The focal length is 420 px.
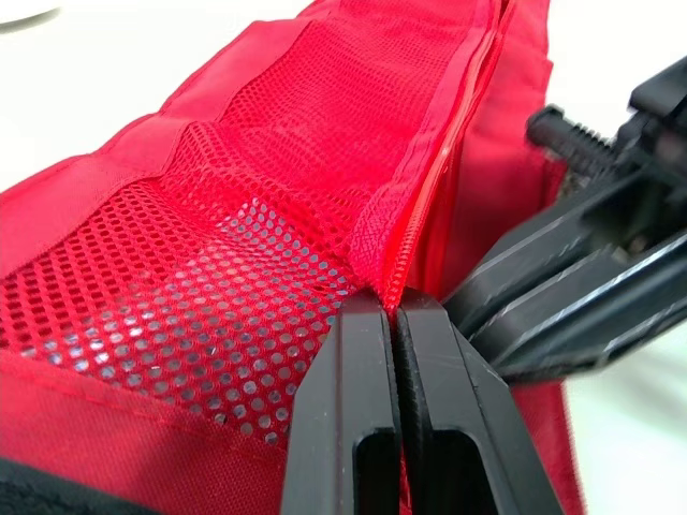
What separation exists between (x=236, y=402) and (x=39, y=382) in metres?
0.040

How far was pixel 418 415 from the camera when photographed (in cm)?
6.1

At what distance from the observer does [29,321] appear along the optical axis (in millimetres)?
97

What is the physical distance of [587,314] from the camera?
8.5cm

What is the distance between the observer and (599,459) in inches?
3.93

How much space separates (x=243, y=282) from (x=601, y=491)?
100mm

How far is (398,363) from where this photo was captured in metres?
0.073

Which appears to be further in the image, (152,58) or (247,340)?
(152,58)

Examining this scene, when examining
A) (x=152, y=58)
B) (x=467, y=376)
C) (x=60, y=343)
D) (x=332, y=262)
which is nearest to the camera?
(x=467, y=376)

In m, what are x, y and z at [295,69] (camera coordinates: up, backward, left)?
(0.083, -0.185, 0.022)

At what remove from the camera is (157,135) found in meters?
0.159

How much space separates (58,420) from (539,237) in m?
0.108

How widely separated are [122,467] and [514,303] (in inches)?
3.27

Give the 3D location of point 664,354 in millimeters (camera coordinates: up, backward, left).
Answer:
(-28, -121, -92)

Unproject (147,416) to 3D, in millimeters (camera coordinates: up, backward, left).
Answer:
(-32, -83, 39)

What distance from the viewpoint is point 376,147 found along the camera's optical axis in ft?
0.489

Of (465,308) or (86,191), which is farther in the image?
(86,191)

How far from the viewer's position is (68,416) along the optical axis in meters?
0.081

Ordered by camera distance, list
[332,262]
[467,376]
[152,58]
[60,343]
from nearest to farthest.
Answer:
1. [467,376]
2. [60,343]
3. [332,262]
4. [152,58]

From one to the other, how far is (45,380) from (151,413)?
2.4 centimetres

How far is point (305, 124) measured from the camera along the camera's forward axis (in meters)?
0.161

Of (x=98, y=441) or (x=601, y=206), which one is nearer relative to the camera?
(x=98, y=441)
